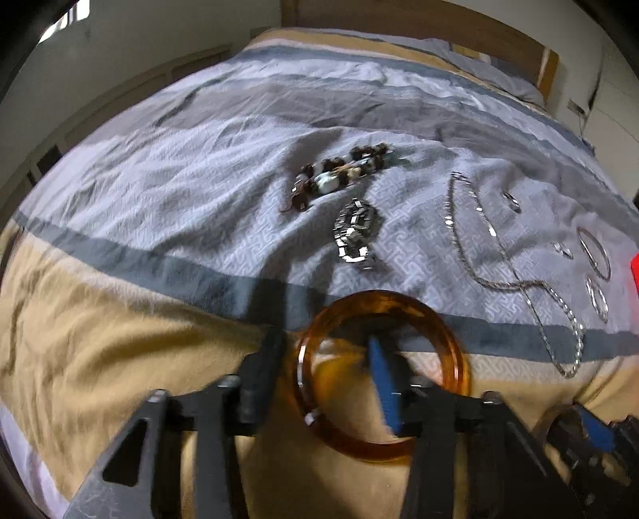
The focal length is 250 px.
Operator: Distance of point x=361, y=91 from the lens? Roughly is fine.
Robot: Depth: 30 centimeters.
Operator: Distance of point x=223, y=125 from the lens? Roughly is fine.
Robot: Depth: 21 centimeters.
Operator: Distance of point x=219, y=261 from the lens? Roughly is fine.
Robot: Depth: 11 centimeters.
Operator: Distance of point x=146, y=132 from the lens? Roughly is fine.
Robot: Depth: 23 centimeters.
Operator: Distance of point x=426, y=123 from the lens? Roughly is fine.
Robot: Depth: 23 centimeters.
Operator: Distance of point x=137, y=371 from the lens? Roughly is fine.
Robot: Depth: 8 centimeters.
